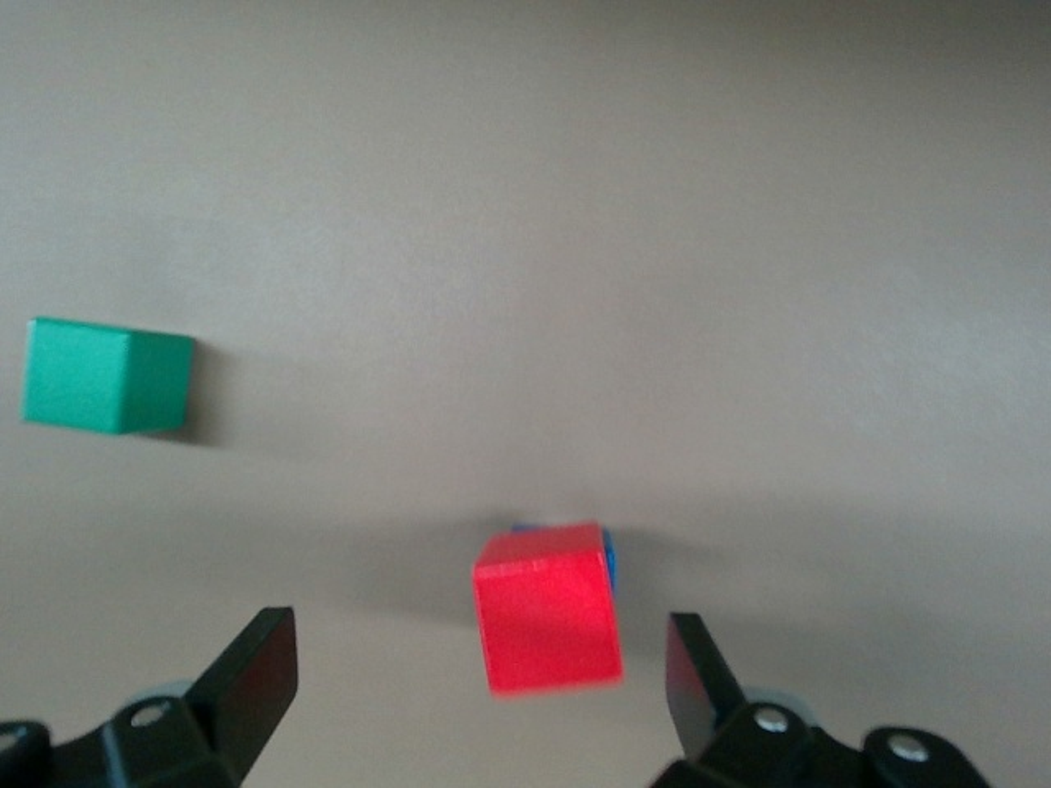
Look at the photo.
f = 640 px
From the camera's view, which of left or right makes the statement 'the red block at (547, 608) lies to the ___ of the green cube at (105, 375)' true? right
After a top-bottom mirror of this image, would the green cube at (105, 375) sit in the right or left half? left
